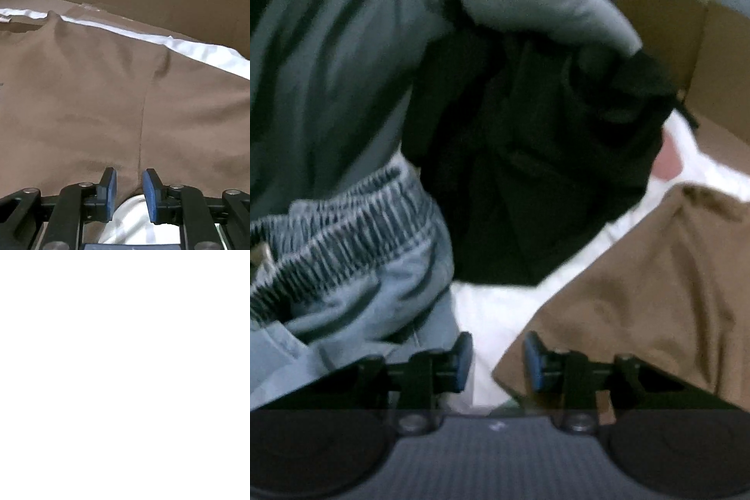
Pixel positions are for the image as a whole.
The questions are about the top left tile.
please estimate depth for the surface at (240,64)
Use a full sentence. -> Measured from the camera, the surface at (240,64) is 33.3 cm away.
The surface at (11,53): more than 20 cm from the lens or not? Answer yes or no. -> Yes.
Check: the surface at (113,50) nearer than 16 cm to camera? Answer yes or no. -> No.
Check the photo: how much farther is the surface at (114,104) than the surface at (163,219)? Use a full sentence. -> With the surface at (163,219) set to zero depth, the surface at (114,104) sits at 19.9 cm.
How far is the brown T-shirt at pixel (74,99) located from the surface at (240,64)? Use a full sentence. -> The straight-line distance between the brown T-shirt at pixel (74,99) and the surface at (240,64) is 23.2 cm.
